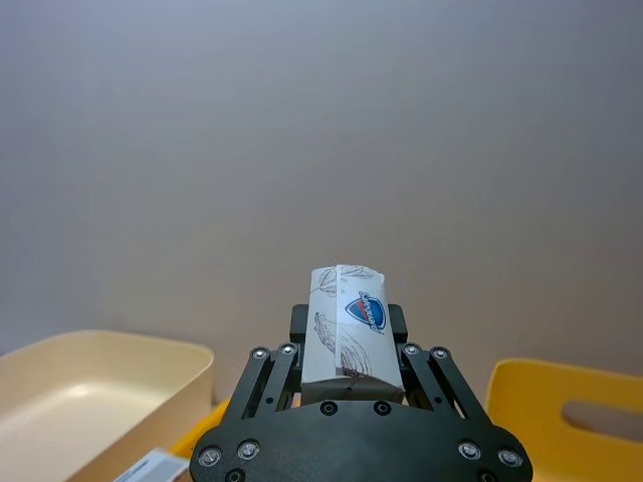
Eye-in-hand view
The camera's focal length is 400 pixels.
what depth is the held carton at (351, 325) at
Answer:
14.8 centimeters
distance camera the surface at (125, 376)
Answer:
52.6 centimeters
Can you see whether the surface at (50, 466) or the surface at (399, 357) is farther from the camera?
Answer:
The surface at (50, 466)
The surface at (150, 16) is how far from the camera?
Answer:
46.4 centimeters
I'd like the distance from the camera to the surface at (327, 20).
Answer:
39.8 centimeters
What's the camera's distance to the surface at (613, 246)?
Answer:
34.6 centimeters
